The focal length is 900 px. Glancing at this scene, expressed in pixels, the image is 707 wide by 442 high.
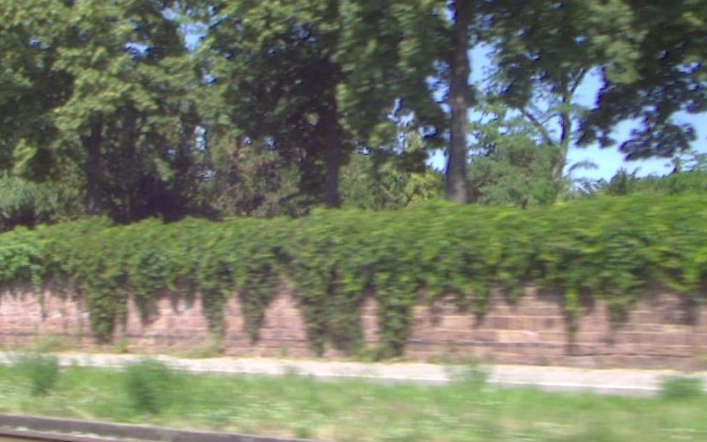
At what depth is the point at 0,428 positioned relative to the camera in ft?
33.0

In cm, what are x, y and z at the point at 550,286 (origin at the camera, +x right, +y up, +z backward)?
(335, -110, -1574)

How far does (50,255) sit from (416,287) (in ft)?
30.5

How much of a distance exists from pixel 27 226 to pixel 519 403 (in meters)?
18.9

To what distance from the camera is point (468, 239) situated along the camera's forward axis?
16.3 meters

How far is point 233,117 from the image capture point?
27280 mm

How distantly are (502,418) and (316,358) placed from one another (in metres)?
8.98

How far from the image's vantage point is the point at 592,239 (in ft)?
49.4

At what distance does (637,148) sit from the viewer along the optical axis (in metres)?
26.4

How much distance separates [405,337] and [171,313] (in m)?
5.67

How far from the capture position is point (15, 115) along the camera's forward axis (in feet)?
78.4

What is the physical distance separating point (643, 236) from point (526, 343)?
2636 mm

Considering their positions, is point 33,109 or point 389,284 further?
point 33,109

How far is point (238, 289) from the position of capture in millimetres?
18796

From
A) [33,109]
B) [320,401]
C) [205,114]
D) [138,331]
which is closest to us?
[320,401]

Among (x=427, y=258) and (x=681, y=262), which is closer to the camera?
(x=681, y=262)

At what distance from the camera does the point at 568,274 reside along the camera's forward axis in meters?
15.4

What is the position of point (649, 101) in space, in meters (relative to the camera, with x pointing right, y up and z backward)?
(8.43, 3.25, -26.91)

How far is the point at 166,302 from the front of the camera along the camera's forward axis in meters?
19.7

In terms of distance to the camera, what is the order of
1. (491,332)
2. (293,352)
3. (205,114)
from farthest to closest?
1. (205,114)
2. (293,352)
3. (491,332)

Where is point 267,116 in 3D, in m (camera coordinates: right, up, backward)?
(-2.86, 3.25, -29.48)

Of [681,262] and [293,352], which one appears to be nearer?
[681,262]

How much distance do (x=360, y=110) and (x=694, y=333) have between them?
8.22 metres
